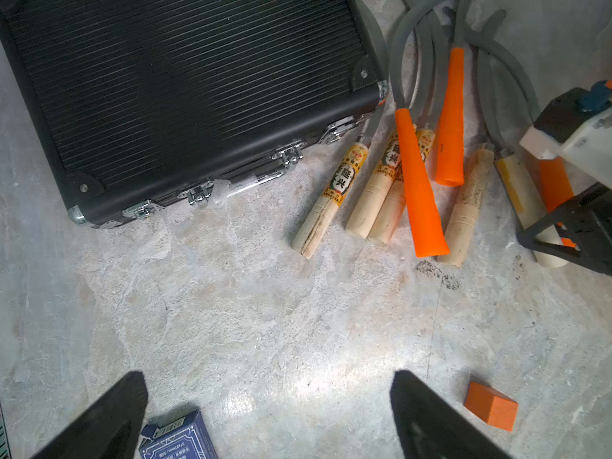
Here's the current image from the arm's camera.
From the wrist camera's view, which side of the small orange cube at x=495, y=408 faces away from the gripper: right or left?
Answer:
right
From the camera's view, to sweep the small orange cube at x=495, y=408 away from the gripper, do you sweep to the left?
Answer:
no
